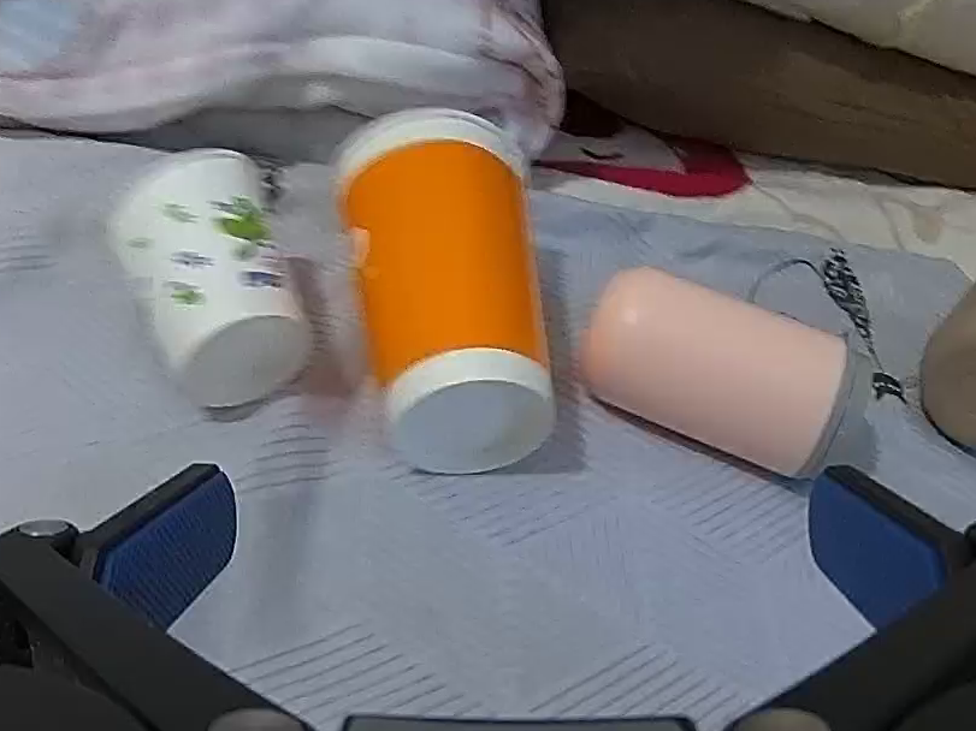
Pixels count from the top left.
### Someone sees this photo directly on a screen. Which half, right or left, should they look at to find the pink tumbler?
right

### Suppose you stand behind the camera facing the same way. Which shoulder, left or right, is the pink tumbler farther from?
left

